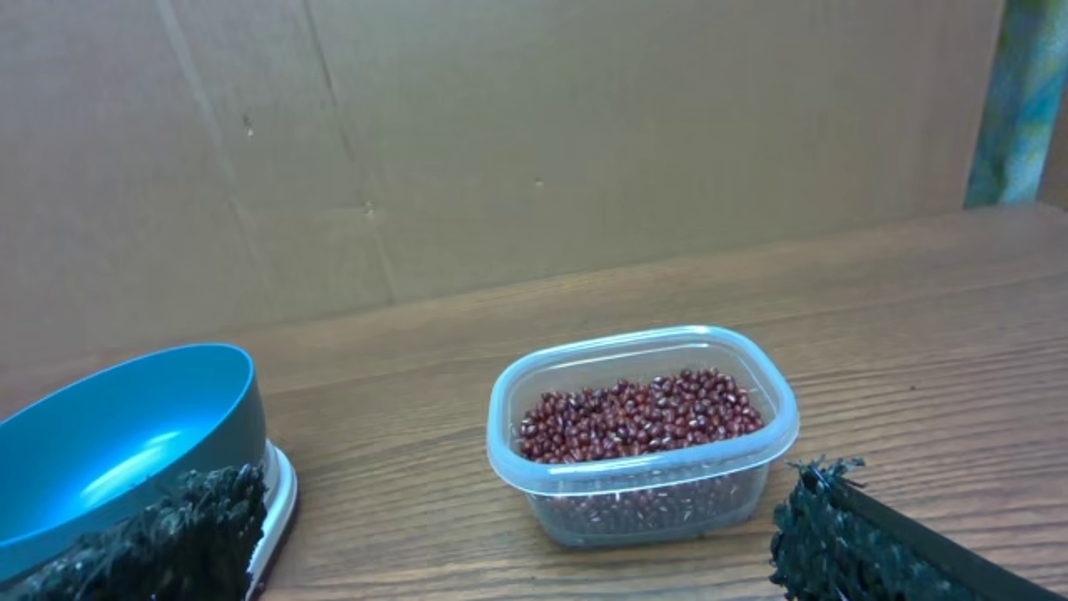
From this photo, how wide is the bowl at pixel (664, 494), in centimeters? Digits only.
15.1

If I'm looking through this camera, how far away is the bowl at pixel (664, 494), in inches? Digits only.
10.4

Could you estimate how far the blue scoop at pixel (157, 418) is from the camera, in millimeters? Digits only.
382

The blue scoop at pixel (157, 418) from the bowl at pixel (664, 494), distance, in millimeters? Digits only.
352

